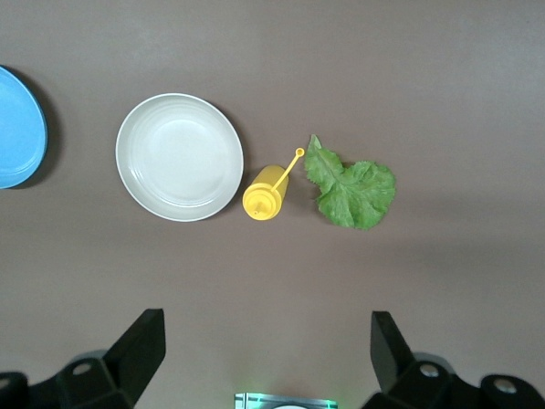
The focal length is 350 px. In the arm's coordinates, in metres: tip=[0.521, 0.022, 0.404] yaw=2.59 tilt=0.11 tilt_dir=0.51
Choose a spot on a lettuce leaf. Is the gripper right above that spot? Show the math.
Lettuce leaf: pixel (358, 194)
Going straight down, the gripper lands at: (298, 174)
Gap right in the picture ≈ 0.092 m
Gap up in the picture ≈ -0.028 m
Picture right, in the arm's axes = (cos(yaw), sin(yaw)) = (cos(2.59), sin(2.59)) = (-0.852, 0.524)
Picture up, in the arm's axes = (-sin(yaw), cos(yaw)) = (-0.524, -0.852)
Move = gap right × picture right + gap up × picture up = 0.092 × (-0.852, 0.524) + (-0.028) × (-0.524, -0.852) = (-0.064, 0.072) m
New position = tip + move = (0.521, 0.022) + (-0.064, 0.072) = (0.457, 0.094) m
Length of the move = √((-0.064)² + 0.072²) = 0.096 m
Lined up (within 0.02 m)? 0.096 ≥ 0.02, so no
